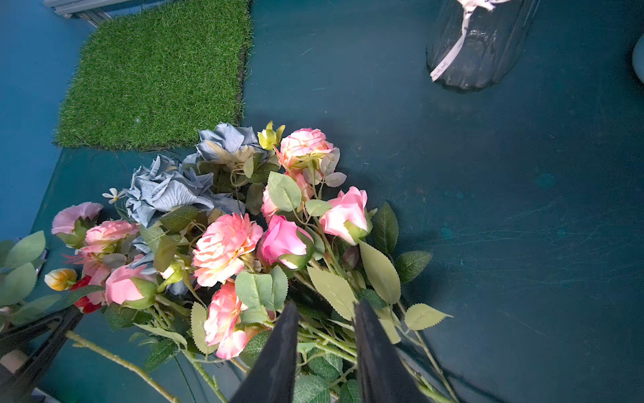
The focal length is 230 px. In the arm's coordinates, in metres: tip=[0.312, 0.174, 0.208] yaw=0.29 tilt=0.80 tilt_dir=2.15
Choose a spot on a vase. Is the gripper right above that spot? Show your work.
Vase: pixel (493, 31)
Where the gripper would land: (369, 284)
Error right in the picture ≈ 0.133 m
Error up in the picture ≈ 0.219 m
Picture right, in the arm's axes = (cos(yaw), sin(yaw)) = (cos(0.29), sin(0.29)) = (0.958, 0.286)
Picture up, in the arm's axes = (-sin(yaw), cos(yaw)) = (-0.286, 0.958)
Move = error right × picture right + error up × picture up = 0.133 × (0.958, 0.286) + 0.219 × (-0.286, 0.958) = (0.065, 0.248) m
New position = tip + move = (0.312, 0.174) + (0.065, 0.248) = (0.377, 0.422) m
Distance to move = √(0.065² + 0.248²) = 0.256 m
Lined up (within 0.02 m)? 0.256 ≥ 0.02, so no
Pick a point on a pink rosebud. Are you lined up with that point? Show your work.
Pink rosebud: pixel (347, 206)
Where the gripper would land: (369, 284)
Error right in the picture ≈ -0.017 m
Error up in the picture ≈ 0.080 m
Picture right, in the arm's axes = (cos(yaw), sin(yaw)) = (cos(0.29), sin(0.29)) = (0.958, 0.286)
Picture up, in the arm's axes = (-sin(yaw), cos(yaw)) = (-0.286, 0.958)
Move = error right × picture right + error up × picture up = -0.017 × (0.958, 0.286) + 0.080 × (-0.286, 0.958) = (-0.039, 0.072) m
New position = tip + move = (0.312, 0.174) + (-0.039, 0.072) = (0.273, 0.246) m
Distance to move = √((-0.039)² + 0.072²) = 0.082 m
Lined up (within 0.02 m)? 0.082 ≥ 0.02, so no
